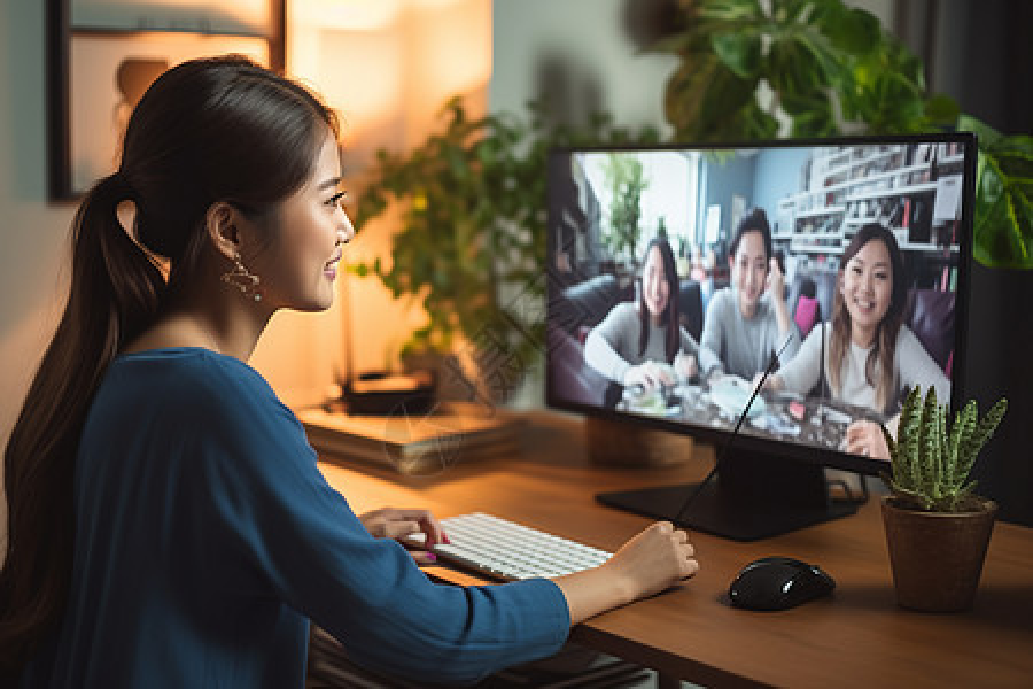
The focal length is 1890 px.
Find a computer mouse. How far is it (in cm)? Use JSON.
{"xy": [779, 584], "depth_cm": 179.2}
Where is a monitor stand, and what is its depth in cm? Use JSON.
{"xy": [742, 499], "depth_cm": 215.1}
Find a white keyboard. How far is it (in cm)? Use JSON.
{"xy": [510, 550], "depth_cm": 194.6}
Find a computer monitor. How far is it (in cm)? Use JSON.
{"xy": [721, 336], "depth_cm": 209.3}
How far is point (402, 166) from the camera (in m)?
2.603
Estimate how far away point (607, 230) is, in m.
2.231
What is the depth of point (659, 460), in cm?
233.9
